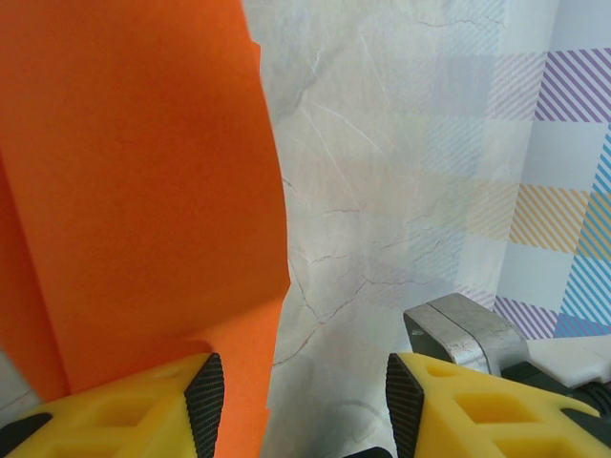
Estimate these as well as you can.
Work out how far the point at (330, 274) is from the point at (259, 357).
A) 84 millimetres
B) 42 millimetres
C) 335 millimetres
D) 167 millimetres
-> B)
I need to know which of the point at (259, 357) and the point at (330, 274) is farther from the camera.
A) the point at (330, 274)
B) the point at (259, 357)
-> A)
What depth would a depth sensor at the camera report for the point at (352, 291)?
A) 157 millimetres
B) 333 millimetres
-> A)
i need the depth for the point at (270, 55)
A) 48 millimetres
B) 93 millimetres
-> B)
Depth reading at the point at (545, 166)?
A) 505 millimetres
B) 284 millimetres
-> A)
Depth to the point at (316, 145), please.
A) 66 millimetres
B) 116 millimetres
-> B)
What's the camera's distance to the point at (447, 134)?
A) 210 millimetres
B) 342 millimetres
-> A)
